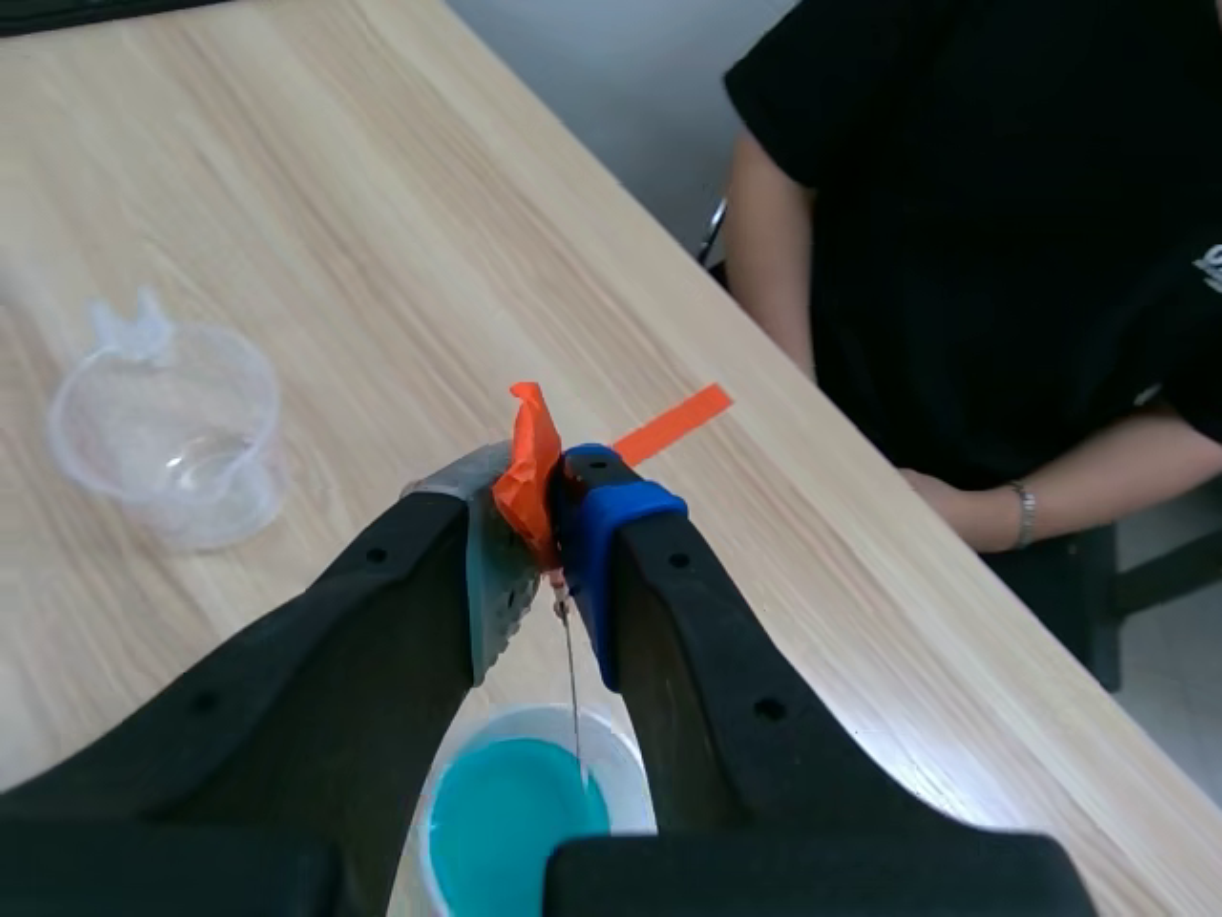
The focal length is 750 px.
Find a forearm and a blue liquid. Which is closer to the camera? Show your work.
Forearm: at (766, 205), depth ~ 66.8 cm
Blue liquid: at (510, 801), depth ~ 34.7 cm
Compare the depths: 34.7 < 66.8
Answer: blue liquid
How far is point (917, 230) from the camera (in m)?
0.600
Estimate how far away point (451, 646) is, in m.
0.103
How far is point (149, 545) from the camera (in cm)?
38.5
